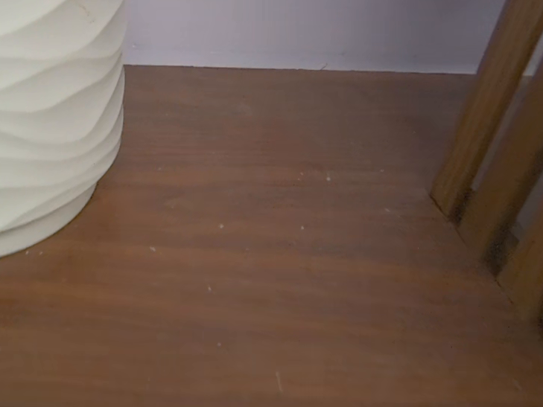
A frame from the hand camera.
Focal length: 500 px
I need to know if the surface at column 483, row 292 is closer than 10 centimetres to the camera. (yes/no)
no

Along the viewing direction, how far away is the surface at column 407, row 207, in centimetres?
37.1 centimetres

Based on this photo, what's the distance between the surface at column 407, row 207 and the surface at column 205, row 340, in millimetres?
173 millimetres

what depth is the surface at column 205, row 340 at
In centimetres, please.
25.8 centimetres

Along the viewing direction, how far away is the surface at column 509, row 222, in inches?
12.9 inches

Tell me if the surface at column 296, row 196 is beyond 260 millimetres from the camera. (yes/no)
yes

